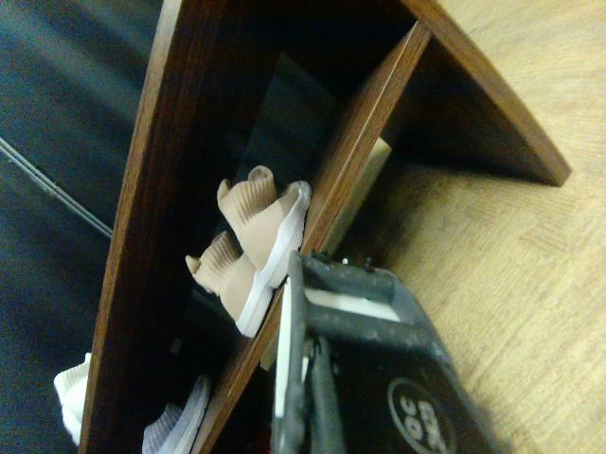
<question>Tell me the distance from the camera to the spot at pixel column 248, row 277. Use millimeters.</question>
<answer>186mm.</answer>
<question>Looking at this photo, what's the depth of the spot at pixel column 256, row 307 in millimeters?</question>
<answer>182mm.</answer>
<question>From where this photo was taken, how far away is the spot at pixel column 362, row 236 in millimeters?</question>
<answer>348mm.</answer>
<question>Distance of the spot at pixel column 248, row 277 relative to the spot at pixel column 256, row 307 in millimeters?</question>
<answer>20mm.</answer>
